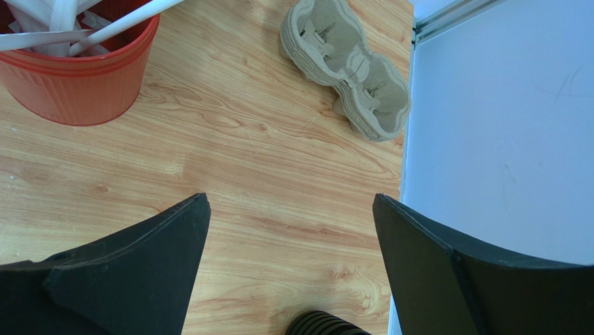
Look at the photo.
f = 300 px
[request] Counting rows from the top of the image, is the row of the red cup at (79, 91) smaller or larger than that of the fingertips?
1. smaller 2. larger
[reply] 1.
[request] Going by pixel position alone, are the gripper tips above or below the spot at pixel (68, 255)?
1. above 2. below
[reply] 1.
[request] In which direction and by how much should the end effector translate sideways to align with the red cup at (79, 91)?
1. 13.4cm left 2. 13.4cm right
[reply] 1.
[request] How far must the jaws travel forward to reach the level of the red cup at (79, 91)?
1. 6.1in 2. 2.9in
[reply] 2.
